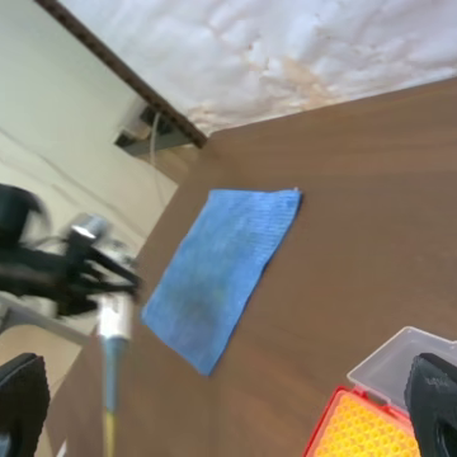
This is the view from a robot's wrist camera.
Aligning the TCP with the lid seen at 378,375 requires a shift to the right.
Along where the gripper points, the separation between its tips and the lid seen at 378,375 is 18.7cm.
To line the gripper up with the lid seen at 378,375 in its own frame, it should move 12.7cm to the right and 20.1cm down.
